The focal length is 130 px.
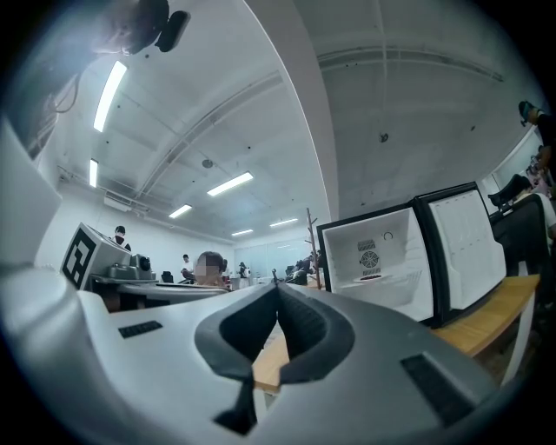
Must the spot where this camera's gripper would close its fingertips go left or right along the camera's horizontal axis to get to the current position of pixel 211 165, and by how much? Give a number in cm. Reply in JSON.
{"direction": "left", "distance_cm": 113.6}

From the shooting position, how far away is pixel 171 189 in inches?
128.31

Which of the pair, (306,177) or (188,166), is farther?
(306,177)

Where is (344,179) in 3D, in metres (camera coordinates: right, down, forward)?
(1.971, -1.232, 3.535)

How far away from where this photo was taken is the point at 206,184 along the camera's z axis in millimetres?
3373

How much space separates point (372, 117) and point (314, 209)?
3.66 metres

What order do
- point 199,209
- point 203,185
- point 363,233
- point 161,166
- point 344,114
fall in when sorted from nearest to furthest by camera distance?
point 363,233 < point 344,114 < point 161,166 < point 203,185 < point 199,209

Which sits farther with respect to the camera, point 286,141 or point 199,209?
point 199,209

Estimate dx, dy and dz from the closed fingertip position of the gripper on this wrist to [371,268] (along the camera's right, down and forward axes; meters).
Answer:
(0.464, 0.176, 0.434)

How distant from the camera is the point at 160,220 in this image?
145.73 inches

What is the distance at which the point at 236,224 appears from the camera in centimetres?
560.1

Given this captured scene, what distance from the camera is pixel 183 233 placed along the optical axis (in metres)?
4.61

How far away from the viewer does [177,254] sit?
160.45 inches

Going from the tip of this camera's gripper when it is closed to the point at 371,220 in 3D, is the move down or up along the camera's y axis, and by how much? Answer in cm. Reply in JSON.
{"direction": "up", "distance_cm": 5.6}

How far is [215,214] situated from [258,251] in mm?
2336

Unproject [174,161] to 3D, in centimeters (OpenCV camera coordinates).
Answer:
(-226.4, -131.2, 228.2)

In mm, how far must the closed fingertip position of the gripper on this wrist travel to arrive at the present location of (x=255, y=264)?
5470

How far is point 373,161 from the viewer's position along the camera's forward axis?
110.71 inches

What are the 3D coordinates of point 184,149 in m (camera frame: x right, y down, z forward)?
(-1.876, -1.437, 2.125)

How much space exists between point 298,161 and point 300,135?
70.0 cm

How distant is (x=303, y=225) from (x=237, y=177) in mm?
3525

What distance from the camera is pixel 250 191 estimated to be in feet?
12.82

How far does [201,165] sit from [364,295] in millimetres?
3592

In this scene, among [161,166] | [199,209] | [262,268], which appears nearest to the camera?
[161,166]

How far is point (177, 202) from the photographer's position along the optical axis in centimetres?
384.8

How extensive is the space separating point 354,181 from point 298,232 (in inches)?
109.30

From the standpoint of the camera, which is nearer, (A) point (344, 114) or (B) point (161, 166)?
(A) point (344, 114)
